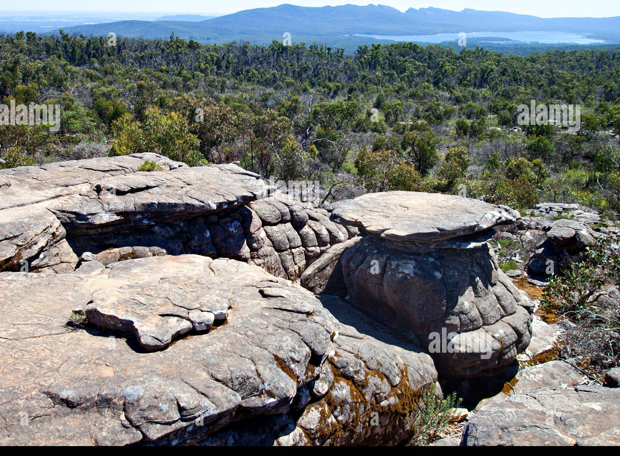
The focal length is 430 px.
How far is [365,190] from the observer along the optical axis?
27709 millimetres

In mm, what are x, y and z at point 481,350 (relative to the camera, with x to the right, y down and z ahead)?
(4201, 3002, 10834)

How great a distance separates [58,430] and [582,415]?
845 cm

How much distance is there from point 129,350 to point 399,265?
7.01 metres

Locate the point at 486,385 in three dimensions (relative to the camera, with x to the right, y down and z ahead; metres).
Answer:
(4.61, 4.12, 11.60)

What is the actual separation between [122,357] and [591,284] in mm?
14118

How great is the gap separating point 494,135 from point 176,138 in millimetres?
39216

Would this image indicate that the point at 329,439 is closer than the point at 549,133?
Yes

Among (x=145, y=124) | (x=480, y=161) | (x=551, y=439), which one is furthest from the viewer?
(x=480, y=161)

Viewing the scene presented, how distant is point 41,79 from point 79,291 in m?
57.5

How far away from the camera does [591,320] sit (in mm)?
12846

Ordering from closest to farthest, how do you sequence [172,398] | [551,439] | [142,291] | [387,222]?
[172,398] → [551,439] → [142,291] → [387,222]

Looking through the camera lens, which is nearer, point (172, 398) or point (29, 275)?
point (172, 398)

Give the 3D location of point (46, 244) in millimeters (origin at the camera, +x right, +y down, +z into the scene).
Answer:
(-6643, 427, 10513)

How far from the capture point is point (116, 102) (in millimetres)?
41808

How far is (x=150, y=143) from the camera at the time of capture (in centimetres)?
2243

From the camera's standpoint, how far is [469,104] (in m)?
67.5

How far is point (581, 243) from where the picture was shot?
1688cm

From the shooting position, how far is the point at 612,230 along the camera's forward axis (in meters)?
19.9

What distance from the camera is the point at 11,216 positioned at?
10383 mm

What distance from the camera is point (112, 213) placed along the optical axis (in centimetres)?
1171

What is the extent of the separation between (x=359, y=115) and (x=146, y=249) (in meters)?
47.0
